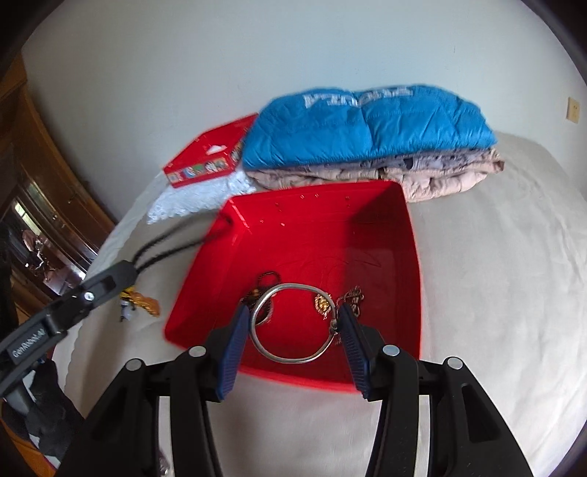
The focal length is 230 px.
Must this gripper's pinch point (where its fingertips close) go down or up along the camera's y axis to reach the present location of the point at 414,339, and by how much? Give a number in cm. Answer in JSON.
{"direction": "down", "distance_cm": 3.5}

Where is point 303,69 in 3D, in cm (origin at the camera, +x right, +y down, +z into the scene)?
(2.7, -46.8, 44.6)

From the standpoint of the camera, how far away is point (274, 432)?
171 millimetres

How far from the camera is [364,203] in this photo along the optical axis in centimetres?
29.0

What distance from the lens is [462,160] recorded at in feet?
0.903

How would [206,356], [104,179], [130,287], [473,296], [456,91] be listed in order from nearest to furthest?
[206,356] → [130,287] → [473,296] → [456,91] → [104,179]

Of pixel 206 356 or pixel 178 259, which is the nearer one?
pixel 206 356

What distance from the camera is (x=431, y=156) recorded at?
296 millimetres

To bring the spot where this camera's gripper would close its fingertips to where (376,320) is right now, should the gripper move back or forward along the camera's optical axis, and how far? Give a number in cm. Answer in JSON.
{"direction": "forward", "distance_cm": 9.0}

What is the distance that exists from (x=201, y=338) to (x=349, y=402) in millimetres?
194

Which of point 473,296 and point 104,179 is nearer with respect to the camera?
point 473,296

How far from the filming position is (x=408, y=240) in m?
0.208

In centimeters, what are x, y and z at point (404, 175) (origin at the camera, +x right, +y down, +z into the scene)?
(17.1, -11.5, 30.7)

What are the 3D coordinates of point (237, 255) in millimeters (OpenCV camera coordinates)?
(-86, 8, 339)

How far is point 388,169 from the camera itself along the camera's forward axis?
0.316m

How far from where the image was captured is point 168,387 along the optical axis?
0.203ft

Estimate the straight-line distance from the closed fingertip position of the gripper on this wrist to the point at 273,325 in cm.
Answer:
13.4

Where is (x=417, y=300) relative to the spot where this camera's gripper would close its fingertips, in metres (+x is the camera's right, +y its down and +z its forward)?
(0.099, 0.004, 0.031)

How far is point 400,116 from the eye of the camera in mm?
281

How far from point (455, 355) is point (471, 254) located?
0.131 metres

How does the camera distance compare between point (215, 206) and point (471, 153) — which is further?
point (215, 206)

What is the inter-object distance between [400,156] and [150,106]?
838 mm

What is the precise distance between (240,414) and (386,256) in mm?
251

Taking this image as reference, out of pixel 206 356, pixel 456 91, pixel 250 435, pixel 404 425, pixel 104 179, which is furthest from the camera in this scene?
pixel 104 179

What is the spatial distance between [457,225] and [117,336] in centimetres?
59.4

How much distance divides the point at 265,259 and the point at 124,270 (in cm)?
21.4

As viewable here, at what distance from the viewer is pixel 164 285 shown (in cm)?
34.6
